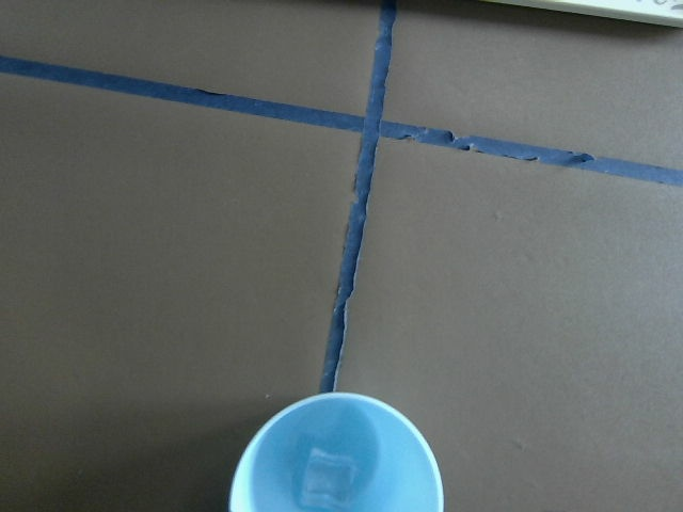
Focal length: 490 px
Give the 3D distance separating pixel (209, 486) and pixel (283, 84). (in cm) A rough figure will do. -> ~23 centimetres
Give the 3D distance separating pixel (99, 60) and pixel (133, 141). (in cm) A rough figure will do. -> ~5 centimetres
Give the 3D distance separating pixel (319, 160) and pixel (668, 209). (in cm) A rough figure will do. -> ~21 centimetres
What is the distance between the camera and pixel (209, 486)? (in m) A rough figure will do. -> ~0.25 metres
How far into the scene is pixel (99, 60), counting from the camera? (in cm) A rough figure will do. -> ~29 centimetres
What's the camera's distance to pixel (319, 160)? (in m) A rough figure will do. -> ~0.28 metres
